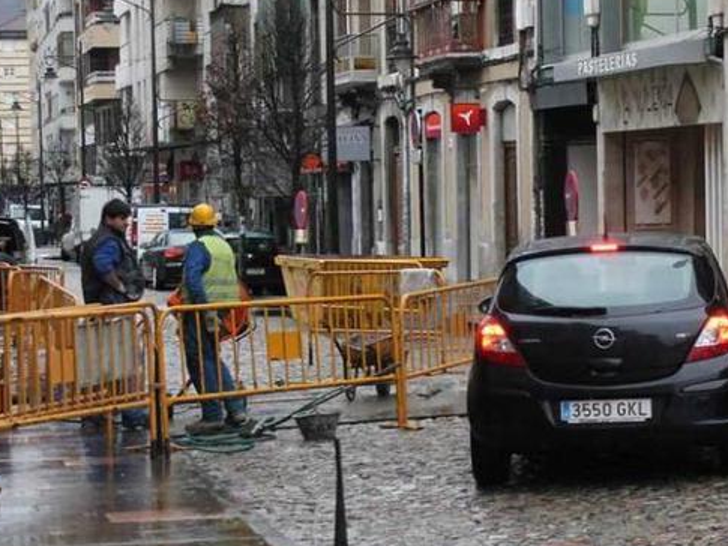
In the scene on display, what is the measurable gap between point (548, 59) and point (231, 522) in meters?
24.5

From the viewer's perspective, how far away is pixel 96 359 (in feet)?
45.8

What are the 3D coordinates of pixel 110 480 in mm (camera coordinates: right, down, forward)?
(-1649, 1354, 12944)

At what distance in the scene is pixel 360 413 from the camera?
654 inches

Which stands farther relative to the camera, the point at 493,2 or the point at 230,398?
the point at 493,2

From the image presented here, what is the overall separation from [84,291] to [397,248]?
96.9 ft

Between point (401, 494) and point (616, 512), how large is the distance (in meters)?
1.69

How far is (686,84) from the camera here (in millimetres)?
28584

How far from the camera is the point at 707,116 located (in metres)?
28.0

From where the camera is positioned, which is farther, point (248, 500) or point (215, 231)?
point (215, 231)

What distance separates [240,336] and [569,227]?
642 inches

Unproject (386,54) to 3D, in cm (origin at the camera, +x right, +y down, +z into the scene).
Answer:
(52, -500, 4525)

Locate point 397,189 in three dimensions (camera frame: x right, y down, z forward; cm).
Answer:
(77, -193, 4585)

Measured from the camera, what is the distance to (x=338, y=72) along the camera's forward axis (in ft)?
156

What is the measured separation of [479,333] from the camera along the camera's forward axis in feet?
39.8

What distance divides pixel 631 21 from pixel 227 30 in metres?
32.0

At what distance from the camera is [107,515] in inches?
450

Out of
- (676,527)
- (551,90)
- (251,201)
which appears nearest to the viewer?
(676,527)

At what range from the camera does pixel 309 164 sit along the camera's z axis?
4546 cm

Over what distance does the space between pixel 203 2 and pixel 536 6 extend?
41.7 m

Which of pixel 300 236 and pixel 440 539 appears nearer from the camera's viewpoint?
pixel 440 539

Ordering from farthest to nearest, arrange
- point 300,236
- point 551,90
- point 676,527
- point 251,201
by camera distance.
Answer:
1. point 251,201
2. point 300,236
3. point 551,90
4. point 676,527

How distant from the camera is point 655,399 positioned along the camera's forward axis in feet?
37.9
